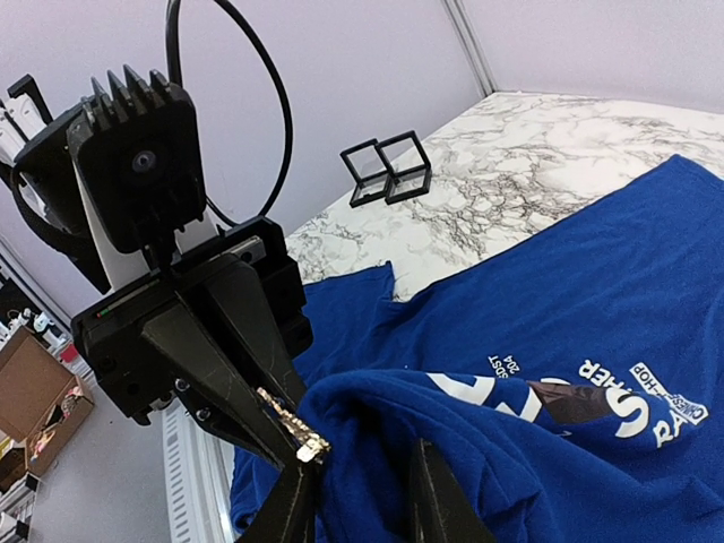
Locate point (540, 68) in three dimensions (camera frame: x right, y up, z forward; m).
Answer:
(0.368, 0.395, 0.637)

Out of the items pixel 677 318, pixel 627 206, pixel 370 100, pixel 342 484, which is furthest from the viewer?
pixel 370 100

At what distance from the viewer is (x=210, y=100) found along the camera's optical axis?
60.5 cm

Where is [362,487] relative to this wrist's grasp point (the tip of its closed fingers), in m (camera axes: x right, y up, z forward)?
(0.001, -0.001, -0.008)

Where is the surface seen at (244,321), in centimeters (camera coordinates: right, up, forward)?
(-3.6, -1.8, 12.8)

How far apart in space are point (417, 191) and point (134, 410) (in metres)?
0.493

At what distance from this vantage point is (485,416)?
10.1 cm

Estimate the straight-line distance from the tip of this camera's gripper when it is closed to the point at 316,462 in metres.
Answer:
0.018

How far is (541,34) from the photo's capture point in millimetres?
576

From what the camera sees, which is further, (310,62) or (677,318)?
(310,62)

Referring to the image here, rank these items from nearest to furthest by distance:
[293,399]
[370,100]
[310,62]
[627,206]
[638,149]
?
1. [293,399]
2. [627,206]
3. [638,149]
4. [310,62]
5. [370,100]

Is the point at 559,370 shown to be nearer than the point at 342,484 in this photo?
No

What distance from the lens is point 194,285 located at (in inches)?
5.29

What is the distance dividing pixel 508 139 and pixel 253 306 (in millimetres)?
556

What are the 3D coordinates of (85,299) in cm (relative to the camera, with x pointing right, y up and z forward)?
(-50.8, -5.7, 62.0)

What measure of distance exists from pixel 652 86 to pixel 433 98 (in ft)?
1.491

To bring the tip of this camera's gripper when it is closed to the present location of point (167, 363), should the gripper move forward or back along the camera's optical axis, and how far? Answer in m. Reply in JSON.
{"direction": "forward", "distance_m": 0.024}

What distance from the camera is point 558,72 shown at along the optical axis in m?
0.603

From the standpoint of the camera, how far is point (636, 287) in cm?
26.4

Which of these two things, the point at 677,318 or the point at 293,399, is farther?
the point at 677,318

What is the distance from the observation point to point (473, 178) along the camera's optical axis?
1.721 ft

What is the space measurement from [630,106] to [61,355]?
1354 mm

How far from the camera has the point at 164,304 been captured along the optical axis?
12.8 centimetres

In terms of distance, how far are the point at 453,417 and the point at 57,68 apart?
29.72 inches

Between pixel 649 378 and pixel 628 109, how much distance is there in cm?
46.6

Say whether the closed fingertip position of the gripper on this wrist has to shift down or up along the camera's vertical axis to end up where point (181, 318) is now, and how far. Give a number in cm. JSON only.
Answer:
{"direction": "up", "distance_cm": 3.5}

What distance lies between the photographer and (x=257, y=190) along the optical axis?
0.701 metres
